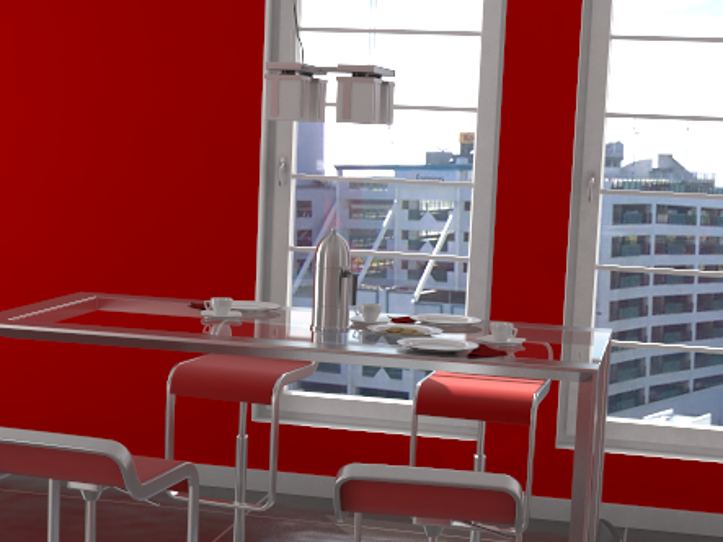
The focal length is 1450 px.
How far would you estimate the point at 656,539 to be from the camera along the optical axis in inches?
225

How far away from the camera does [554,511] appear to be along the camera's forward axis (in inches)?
234

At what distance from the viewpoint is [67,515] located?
5.69 meters

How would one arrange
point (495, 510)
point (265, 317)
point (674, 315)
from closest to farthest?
point (495, 510)
point (265, 317)
point (674, 315)

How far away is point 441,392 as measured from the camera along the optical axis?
4.71 m

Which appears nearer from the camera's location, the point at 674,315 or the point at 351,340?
the point at 351,340

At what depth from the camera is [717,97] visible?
5.80 meters

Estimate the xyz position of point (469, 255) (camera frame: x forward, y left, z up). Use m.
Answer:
(6.06, -0.45, 0.06)

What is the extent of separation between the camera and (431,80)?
604 centimetres

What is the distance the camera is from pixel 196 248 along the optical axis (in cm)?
619

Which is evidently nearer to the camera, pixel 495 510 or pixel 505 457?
pixel 495 510

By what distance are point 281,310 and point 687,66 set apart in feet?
7.50

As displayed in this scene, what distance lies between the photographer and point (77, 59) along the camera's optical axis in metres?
6.23

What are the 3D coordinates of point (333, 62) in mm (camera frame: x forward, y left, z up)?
(6117, 117, 875)

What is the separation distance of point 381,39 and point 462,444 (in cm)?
172

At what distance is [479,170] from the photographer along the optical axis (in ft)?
19.7

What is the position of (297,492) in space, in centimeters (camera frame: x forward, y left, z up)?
(616, 27, -95)

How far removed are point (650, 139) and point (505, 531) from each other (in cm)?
195

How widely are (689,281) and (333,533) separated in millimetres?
1757

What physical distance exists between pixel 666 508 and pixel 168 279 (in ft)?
7.52

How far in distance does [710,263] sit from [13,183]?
118 inches

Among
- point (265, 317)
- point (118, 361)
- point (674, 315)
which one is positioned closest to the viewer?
point (265, 317)

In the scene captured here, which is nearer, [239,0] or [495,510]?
[495,510]
